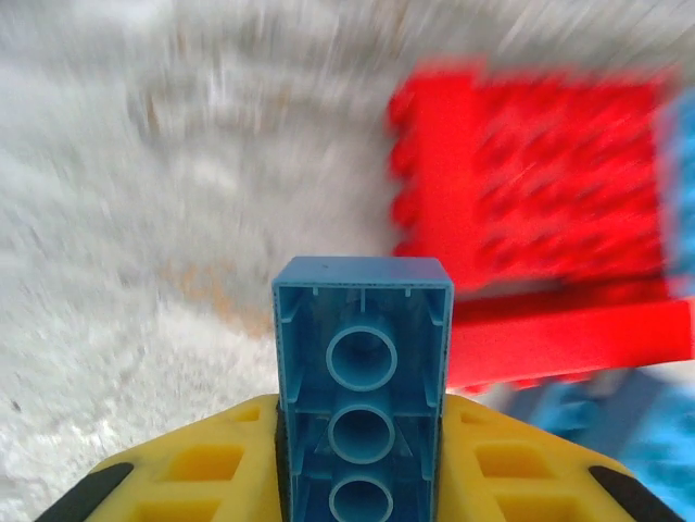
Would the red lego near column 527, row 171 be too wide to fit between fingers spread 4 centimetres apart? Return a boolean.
true
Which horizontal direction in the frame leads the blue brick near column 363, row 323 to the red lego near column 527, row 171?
right
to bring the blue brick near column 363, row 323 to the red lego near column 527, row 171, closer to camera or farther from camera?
farther
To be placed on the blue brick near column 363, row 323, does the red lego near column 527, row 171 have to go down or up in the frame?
down
